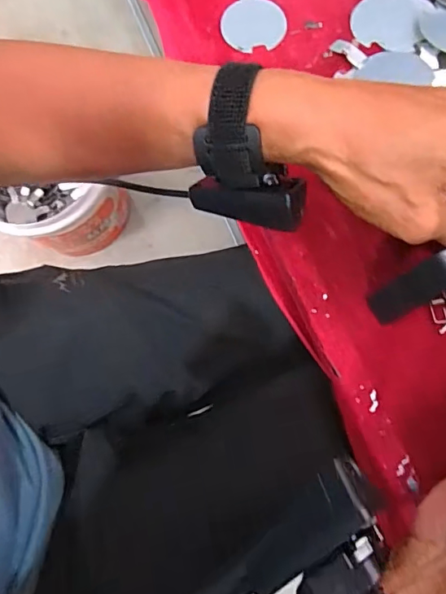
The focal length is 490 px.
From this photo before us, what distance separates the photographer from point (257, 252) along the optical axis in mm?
421

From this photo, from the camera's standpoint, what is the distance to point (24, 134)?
0.252 metres

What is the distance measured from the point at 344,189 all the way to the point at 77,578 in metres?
0.359

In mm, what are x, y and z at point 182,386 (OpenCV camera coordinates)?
(-31, 69, 419)

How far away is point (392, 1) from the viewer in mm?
364

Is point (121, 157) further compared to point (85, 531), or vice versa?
point (85, 531)

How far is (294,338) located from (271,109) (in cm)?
22.1

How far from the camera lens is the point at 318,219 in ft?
1.118

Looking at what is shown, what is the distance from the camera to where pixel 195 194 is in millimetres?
301

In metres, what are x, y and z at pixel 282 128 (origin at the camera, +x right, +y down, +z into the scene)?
(0.029, -0.083, 0.228)

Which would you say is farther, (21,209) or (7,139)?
(21,209)

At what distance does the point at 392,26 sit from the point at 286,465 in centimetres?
37.0

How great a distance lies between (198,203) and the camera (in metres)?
0.307

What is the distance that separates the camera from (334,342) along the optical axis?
329mm

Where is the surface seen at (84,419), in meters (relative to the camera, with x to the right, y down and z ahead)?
(-0.108, 0.091, 0.414)

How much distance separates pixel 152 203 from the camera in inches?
44.66

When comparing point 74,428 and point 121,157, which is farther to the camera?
point 74,428

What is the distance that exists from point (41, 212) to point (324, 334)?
74.1cm

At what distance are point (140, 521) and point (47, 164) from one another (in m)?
0.298

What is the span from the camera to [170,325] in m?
0.413

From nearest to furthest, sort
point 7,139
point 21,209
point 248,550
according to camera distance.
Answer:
point 7,139 → point 248,550 → point 21,209

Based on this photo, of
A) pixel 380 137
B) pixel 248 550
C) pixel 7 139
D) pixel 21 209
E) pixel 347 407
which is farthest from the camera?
pixel 21 209

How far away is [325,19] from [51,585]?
491 millimetres
